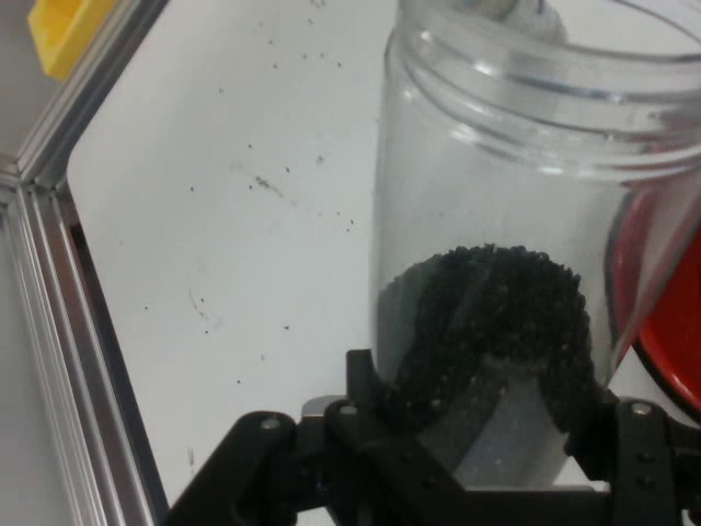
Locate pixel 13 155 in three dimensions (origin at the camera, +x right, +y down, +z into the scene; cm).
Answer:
(-47.7, -15.3, 94.8)

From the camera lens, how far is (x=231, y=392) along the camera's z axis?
0.495m

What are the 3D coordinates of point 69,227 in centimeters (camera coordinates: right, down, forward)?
(-38.4, -4.9, 91.4)

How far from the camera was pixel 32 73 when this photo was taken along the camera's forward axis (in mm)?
1054

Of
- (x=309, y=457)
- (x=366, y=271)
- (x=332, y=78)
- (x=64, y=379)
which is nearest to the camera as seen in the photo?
(x=309, y=457)

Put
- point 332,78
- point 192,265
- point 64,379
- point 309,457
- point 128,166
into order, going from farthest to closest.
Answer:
point 64,379
point 128,166
point 192,265
point 332,78
point 309,457

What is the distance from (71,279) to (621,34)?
70.8 cm

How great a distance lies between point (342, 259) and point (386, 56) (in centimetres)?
14.3

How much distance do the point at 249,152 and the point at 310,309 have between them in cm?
15.6

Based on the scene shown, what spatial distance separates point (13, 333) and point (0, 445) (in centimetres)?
14.9

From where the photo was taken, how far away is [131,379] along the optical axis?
58.6 cm

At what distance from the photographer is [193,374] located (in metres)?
0.529

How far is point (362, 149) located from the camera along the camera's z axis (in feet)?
1.502

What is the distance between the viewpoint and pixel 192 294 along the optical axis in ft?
1.807

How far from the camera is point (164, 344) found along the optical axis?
0.562m

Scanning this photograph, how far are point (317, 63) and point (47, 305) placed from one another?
483 mm

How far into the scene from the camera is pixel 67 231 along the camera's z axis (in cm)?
90.2

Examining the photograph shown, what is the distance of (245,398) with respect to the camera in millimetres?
484

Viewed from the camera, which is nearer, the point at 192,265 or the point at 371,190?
the point at 371,190

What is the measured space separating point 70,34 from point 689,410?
0.863m

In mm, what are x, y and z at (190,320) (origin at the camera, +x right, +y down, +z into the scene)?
(-132, 48, 546)

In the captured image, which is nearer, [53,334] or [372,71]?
[372,71]

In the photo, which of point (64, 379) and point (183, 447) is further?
point (64, 379)
